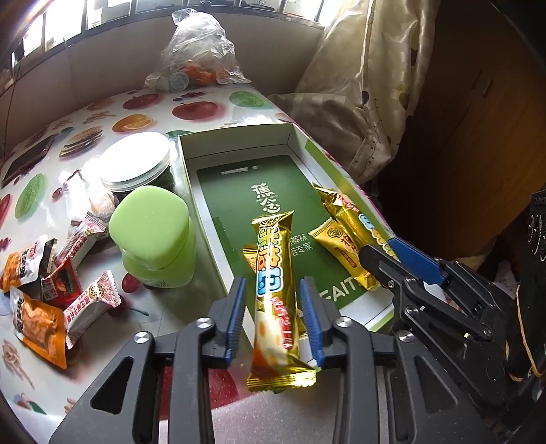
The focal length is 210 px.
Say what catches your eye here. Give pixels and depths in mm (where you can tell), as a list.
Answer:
- green-capped bottle (149, 232): 104 mm
- white open box (239, 144): 240 mm
- gold snack bar (273, 273): 114 mm
- curtain (368, 85): 420 mm
- clear plastic bag (195, 54)
- white-lidded jar (137, 164): 135 mm

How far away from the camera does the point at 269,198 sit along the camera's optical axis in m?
0.214

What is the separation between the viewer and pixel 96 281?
0.390 feet

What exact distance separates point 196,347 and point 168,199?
0.090m

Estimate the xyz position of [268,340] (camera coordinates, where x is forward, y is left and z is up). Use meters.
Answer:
(0.096, 0.002, -0.056)

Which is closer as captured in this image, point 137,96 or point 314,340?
point 314,340

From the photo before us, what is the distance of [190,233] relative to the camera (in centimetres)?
13.2

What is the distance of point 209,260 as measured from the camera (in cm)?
16.8

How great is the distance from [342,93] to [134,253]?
675mm

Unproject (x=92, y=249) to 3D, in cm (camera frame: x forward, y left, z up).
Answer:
(14.6, 17.1, -1.9)

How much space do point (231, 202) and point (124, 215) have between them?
0.112 meters

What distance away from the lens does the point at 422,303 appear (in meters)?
0.083

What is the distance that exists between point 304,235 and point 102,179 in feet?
0.609

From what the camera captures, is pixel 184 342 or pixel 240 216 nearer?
pixel 184 342

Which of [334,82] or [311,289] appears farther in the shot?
[334,82]

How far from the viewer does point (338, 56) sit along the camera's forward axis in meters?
0.475

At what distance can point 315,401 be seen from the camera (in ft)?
0.370

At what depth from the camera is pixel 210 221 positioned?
0.610ft
